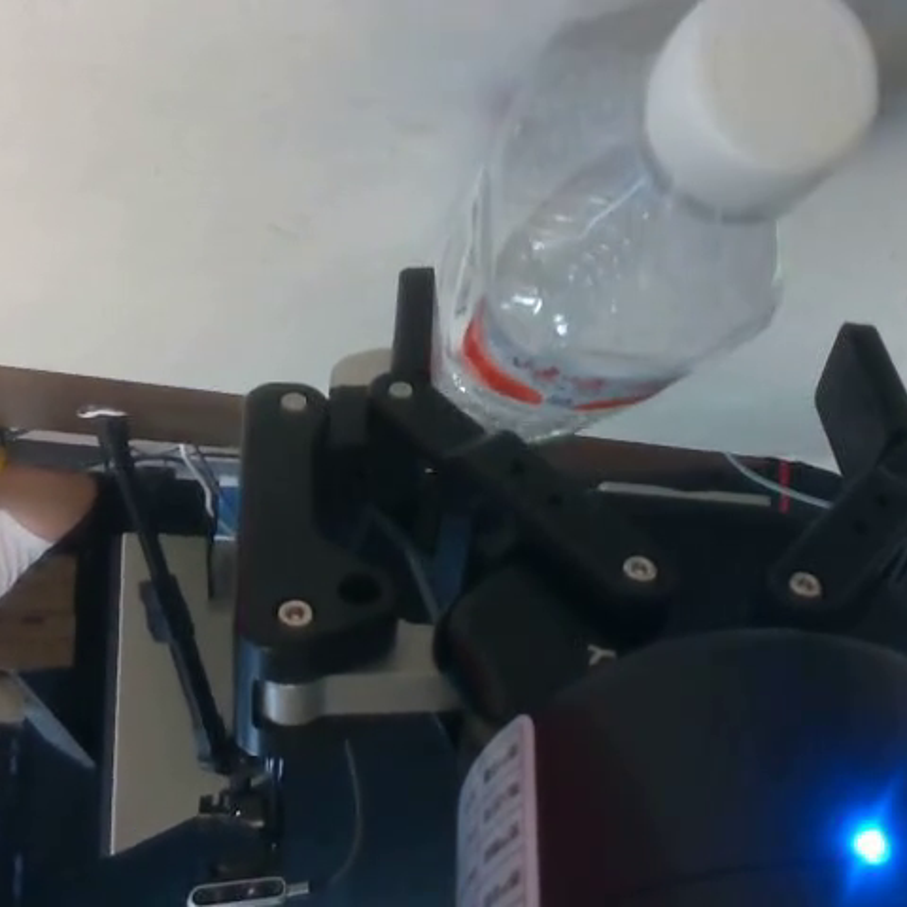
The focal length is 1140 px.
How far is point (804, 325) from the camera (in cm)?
45.8
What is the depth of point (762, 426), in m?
0.72
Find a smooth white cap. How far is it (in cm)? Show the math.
Pixel: (758, 85)
Edges: (645, 109), (877, 109)
Span in the image = 877 − 645 = 232 px
Physical span ≈ 3.4 cm
Distance = focal length × physical span / span in the image = 1140 × 3.4 / 232 = 16.7 cm
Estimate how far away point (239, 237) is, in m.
0.37
